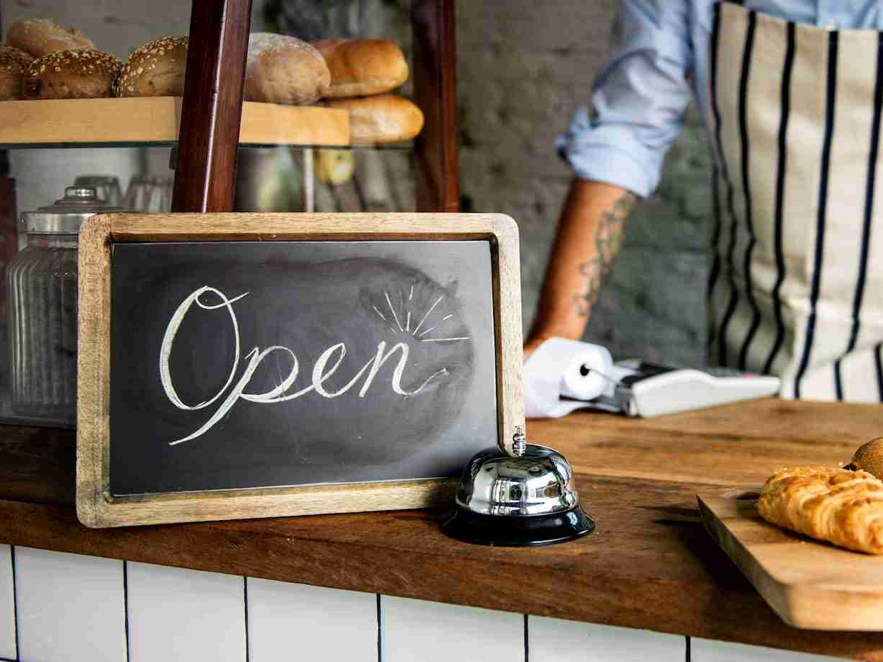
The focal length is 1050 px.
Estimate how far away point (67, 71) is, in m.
0.93
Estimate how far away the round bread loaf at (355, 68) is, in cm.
111.9
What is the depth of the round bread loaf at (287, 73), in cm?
98.7
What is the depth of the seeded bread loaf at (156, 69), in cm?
90.9
